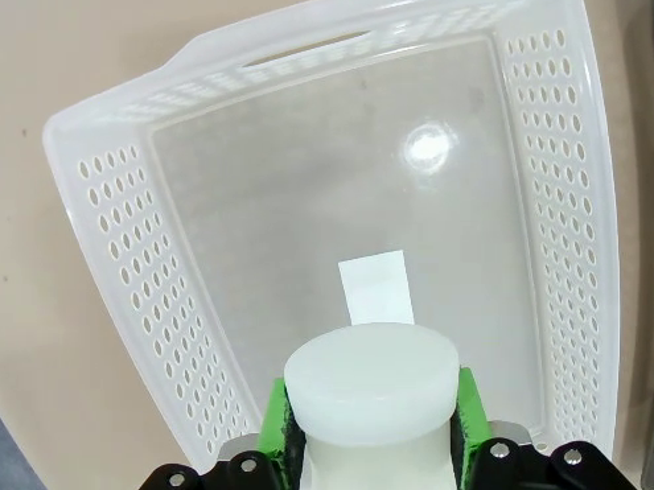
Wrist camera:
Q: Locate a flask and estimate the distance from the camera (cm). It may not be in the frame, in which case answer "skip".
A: 373,387, 11.7cm
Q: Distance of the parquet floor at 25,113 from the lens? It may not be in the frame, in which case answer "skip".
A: skip
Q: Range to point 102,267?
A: ~17.9cm
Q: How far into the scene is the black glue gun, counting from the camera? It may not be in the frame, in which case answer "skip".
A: skip
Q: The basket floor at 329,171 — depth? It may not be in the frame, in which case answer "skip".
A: ~23.9cm
